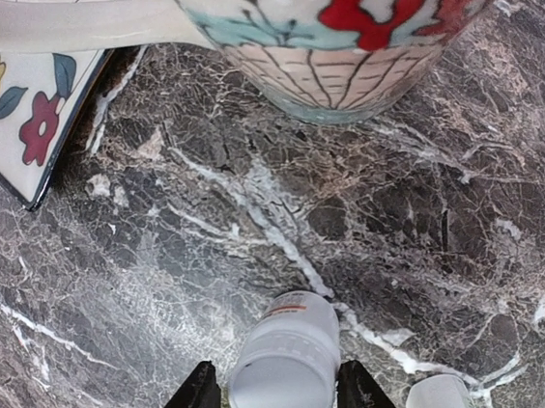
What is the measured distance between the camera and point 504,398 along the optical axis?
0.386 feet

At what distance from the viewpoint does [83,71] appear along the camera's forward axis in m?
0.131

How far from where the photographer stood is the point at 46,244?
0.157m

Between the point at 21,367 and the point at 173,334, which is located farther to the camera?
the point at 21,367

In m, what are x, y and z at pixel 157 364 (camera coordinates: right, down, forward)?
(-0.059, 0.081, 0.147)

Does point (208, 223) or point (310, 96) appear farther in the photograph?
point (208, 223)

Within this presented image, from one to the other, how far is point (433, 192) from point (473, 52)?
6.7 centimetres

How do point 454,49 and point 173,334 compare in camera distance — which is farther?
point 173,334

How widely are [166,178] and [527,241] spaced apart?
164 millimetres

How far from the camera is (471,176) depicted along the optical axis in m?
0.120

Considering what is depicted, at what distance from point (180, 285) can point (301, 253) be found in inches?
2.25

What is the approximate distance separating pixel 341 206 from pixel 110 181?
10.8cm

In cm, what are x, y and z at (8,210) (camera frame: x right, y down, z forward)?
(-16.7, 0.4, 16.4)

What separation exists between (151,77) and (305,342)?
0.434ft

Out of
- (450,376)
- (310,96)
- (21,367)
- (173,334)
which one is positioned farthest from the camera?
(21,367)

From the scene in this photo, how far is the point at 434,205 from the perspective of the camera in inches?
4.87

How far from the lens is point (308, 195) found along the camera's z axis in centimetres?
13.2

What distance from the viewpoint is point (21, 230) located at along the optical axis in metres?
0.161

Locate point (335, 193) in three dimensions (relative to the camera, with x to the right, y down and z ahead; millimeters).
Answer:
(25, -4, 130)

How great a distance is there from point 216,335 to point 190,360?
0.021 metres

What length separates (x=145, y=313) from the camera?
0.147 metres

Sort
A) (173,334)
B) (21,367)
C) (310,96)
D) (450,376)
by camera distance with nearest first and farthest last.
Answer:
1. (310,96)
2. (450,376)
3. (173,334)
4. (21,367)

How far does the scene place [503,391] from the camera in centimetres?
11.8
